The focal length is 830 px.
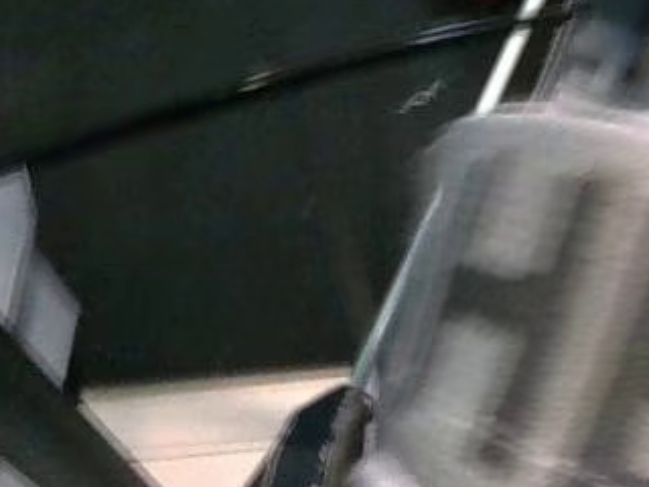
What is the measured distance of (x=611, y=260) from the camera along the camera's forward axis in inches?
2.39

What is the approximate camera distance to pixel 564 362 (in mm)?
60

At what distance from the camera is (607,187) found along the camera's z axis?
0.204ft

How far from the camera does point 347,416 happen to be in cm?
8.5

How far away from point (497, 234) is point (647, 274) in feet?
0.042

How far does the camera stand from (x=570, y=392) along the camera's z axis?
0.060 metres

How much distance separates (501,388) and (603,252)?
13 mm

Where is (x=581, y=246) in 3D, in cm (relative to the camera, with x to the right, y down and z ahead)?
(2.0, 0.0, 6.2)

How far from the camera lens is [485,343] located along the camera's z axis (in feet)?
0.211

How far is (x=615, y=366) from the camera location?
0.194 ft

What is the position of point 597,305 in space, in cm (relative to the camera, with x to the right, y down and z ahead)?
(2.1, 0.5, 6.0)

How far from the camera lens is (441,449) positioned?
6.4 centimetres

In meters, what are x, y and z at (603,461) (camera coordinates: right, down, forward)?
(0.021, 0.016, 0.058)

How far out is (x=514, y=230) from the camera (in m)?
0.066
